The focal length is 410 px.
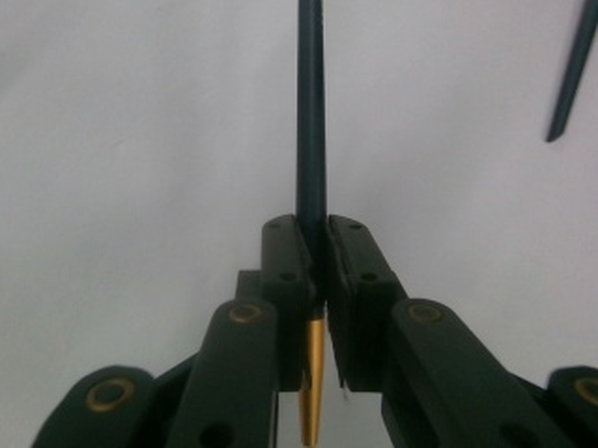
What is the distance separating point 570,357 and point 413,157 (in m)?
0.11

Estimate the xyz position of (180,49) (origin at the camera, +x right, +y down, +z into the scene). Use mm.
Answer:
(-43, -63, 142)

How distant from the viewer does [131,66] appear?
138 millimetres

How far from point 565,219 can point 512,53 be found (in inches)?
2.97

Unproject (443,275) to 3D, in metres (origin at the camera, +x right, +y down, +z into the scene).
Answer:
(0.058, 0.021, 0.166)

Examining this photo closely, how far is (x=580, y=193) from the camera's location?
185mm

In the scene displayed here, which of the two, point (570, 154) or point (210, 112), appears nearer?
point (210, 112)

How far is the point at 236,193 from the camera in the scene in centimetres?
14.5

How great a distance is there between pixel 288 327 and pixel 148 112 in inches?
3.94

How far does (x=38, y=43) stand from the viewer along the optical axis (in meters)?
0.13

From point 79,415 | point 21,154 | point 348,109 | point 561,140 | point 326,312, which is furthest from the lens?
point 561,140

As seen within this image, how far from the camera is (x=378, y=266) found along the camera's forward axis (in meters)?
0.08

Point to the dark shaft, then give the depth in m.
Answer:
(311,112), 0.087 m

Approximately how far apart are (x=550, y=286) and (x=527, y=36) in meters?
0.11

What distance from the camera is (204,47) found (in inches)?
5.69

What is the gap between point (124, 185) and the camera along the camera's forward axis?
13.5 cm

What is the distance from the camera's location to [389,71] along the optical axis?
0.537ft

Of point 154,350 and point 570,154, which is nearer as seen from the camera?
point 154,350
